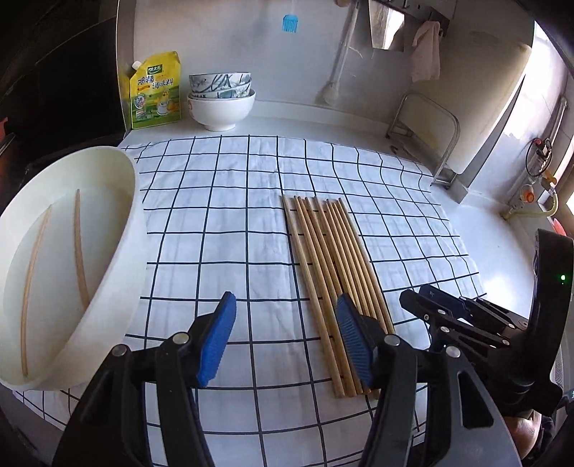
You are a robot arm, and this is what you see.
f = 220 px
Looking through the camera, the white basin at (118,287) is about 4.4 inches away.
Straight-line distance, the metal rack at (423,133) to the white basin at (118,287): 23.1 inches.
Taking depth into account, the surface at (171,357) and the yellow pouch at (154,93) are 20.7 inches apart.
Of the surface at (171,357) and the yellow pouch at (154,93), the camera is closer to the surface at (171,357).
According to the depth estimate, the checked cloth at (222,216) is 9.7 inches from the camera.
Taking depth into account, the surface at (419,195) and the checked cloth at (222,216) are 13.8 inches apart.
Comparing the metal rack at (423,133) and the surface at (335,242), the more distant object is the metal rack at (423,133).
